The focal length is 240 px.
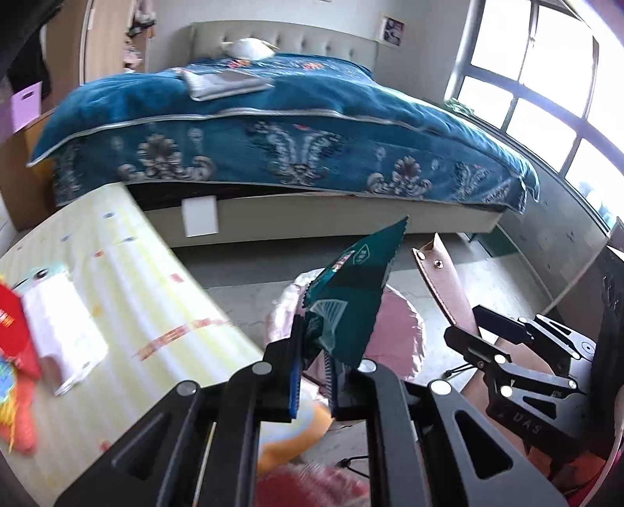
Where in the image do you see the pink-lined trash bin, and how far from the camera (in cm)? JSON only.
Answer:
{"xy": [395, 328], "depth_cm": 42.6}

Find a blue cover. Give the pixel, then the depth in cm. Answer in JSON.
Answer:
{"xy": [273, 144], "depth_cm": 44.6}

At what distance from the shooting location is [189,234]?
54.1 cm

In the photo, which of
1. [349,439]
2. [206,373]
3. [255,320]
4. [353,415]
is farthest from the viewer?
[255,320]

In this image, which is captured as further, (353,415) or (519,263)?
(519,263)

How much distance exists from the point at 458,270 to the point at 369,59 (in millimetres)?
2193

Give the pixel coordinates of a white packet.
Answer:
[57, 324]

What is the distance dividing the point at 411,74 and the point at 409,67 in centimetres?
8.6

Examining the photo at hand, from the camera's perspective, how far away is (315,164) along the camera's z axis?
50.7 cm

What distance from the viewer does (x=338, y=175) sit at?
1.778 feet

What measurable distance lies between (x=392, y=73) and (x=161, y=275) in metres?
2.76

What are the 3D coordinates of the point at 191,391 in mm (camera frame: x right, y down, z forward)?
(-37, 42, 59)

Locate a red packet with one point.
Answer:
(11, 328)

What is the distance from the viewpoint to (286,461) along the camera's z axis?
12.4 centimetres

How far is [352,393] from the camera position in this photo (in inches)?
2.68

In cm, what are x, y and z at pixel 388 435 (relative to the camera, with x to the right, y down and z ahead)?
(1.9, 4.4, 4.5)

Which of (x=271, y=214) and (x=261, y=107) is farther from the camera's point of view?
(x=271, y=214)

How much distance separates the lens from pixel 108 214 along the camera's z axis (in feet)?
0.82

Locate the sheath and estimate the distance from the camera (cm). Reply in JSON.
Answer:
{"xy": [443, 285], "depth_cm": 16.1}

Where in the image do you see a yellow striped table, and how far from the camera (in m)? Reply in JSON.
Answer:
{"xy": [128, 273], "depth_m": 0.194}

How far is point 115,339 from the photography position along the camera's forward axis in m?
0.14

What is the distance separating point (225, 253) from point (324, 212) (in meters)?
0.37

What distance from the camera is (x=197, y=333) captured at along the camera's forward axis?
0.18 m
